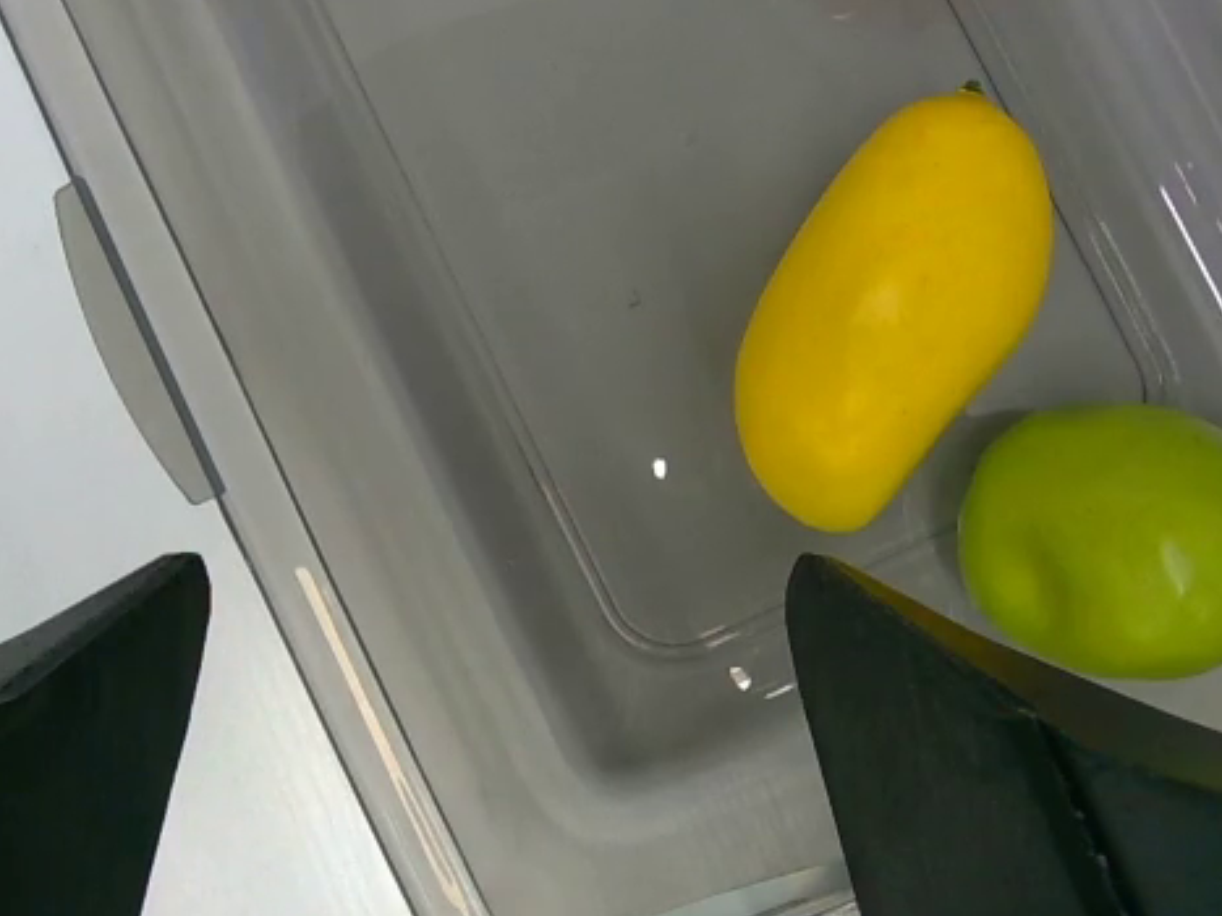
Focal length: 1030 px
Q1. what length is the fruit at (904, 291)
(Unit: centimeters) Number only.
A1. 11

Q2. What's the minimum gripper opening that fits around the fruit at (904, 291) (centimeters)? Number only.
A2. 6

Q3. Give the 3D distance separating the grey translucent bin at (451, 111) and the fruit at (904, 291). (Unit: centimeters) Number only.
A3. 16

